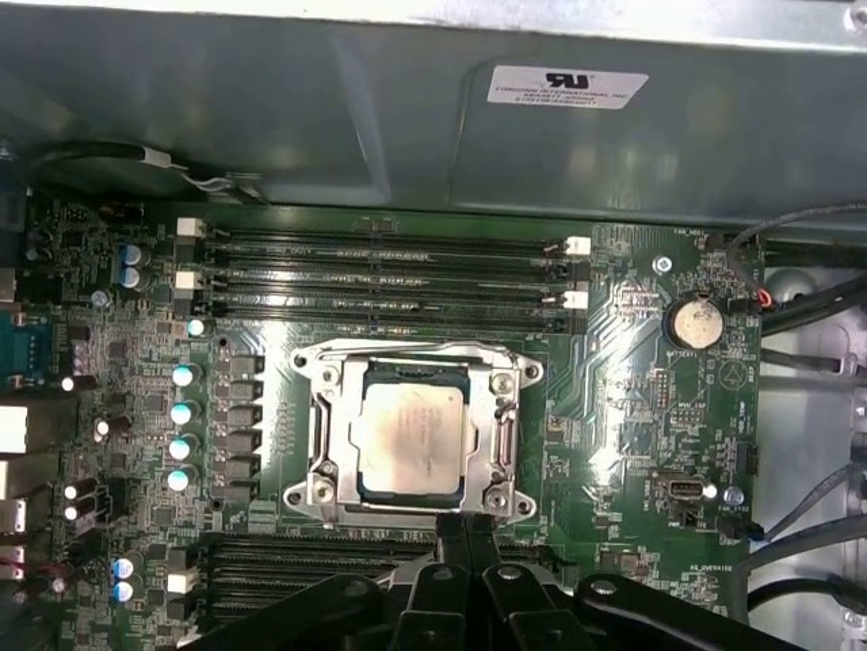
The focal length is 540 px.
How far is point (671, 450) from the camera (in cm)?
22.2
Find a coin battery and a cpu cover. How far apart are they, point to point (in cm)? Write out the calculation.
Coin battery: pixel (698, 324), depth ≈ 21.6 cm
Cpu cover: pixel (505, 436), depth ≈ 21.4 cm
Difference in the image plane ≈ 9.0 cm
Depth difference = 21.6 − 21.4 = 0.2 cm
Distance = √(difference in the image plane² + depth difference²) = √(9.0² + 0.2²) = 9.0 cm
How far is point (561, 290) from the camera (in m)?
0.212
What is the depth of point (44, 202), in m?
0.216
